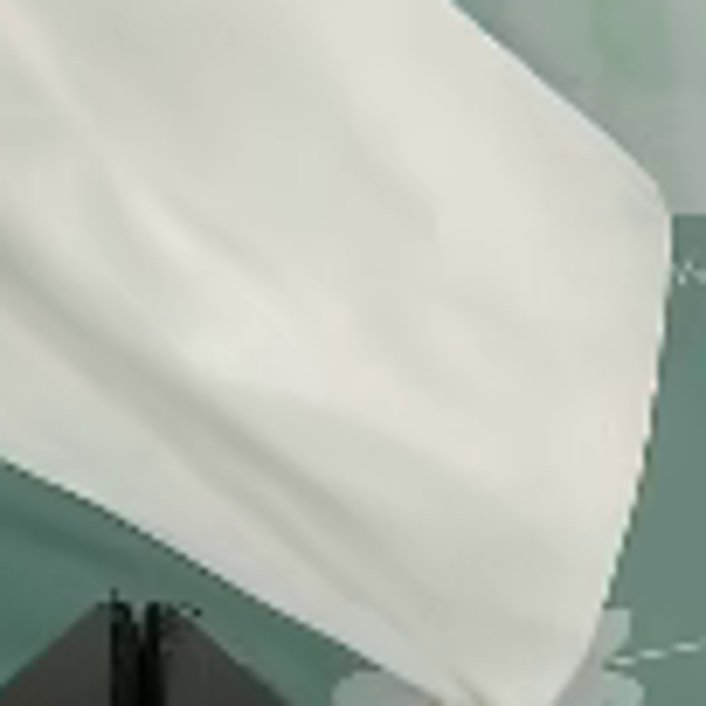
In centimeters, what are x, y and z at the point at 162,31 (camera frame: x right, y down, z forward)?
(-4.5, -7.7, 39.7)

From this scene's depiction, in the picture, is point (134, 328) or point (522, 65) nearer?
point (134, 328)

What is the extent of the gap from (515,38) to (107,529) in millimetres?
215

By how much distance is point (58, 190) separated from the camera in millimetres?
372

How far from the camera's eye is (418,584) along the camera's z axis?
0.43 meters

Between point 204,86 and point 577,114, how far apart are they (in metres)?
0.14

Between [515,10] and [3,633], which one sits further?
[515,10]

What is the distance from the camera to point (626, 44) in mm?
547

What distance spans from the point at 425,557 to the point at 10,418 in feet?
0.41

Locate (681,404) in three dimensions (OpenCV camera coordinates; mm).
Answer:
(102, 16, 536)

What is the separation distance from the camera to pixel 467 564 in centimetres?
44.4

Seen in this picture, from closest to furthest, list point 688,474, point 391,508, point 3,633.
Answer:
1. point 3,633
2. point 391,508
3. point 688,474

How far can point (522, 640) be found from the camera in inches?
17.96

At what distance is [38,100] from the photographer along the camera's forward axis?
0.37 m

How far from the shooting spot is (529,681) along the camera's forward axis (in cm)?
45.7

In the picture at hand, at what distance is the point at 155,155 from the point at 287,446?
7.7cm

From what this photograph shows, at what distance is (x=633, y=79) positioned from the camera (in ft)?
1.79

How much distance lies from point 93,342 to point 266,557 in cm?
7.1

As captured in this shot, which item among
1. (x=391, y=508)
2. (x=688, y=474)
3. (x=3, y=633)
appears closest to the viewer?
(x=3, y=633)

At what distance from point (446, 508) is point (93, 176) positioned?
13.2 cm

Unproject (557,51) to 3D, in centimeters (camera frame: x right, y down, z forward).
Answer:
(6.2, -9.2, 52.1)

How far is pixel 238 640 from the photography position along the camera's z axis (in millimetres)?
398
